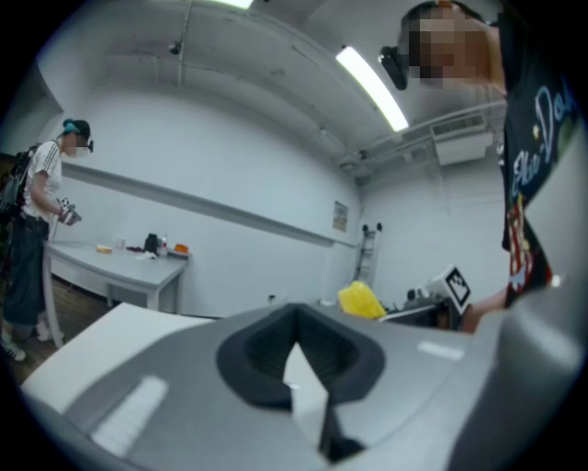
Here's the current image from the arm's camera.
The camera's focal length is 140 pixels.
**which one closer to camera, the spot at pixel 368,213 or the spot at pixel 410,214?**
The spot at pixel 410,214 is the nearer one.

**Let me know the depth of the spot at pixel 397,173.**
About 8.5 feet.

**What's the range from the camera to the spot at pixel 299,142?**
Roughly 7.4 feet.

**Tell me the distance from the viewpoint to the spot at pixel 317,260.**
It's roughly 8.3 feet from the lens.

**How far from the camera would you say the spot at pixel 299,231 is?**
It's about 7.6 feet away.

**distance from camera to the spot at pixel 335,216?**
9.0 feet.

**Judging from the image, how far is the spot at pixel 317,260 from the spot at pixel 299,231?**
Somewhere around 2.2 feet.

